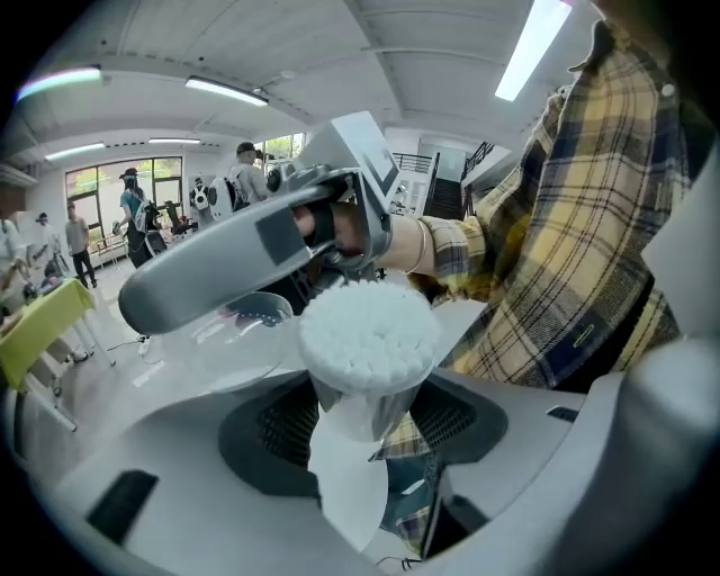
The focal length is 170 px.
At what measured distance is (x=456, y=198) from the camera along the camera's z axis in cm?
611.2

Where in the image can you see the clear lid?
[240, 330]

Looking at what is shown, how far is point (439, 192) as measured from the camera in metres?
6.172
